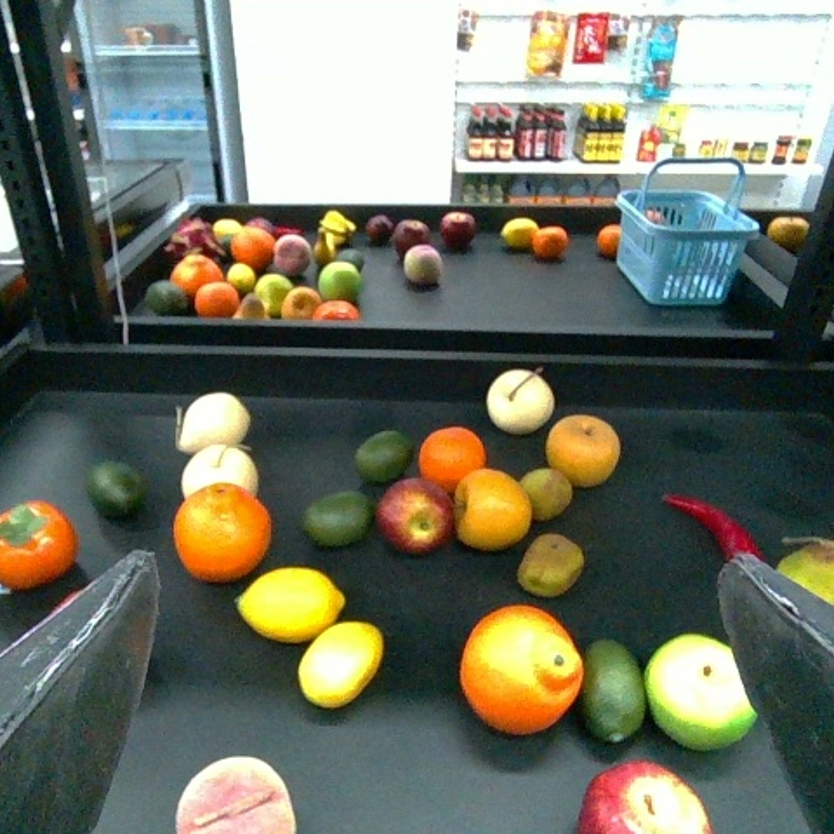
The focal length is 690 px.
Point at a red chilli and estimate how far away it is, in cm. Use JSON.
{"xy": [709, 522], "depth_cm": 76.8}
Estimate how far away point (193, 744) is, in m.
0.558
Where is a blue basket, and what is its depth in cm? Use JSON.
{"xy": [683, 245], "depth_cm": 138.3}
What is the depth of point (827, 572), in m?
0.642
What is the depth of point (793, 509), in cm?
80.4
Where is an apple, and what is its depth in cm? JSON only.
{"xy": [416, 513], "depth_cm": 71.9}
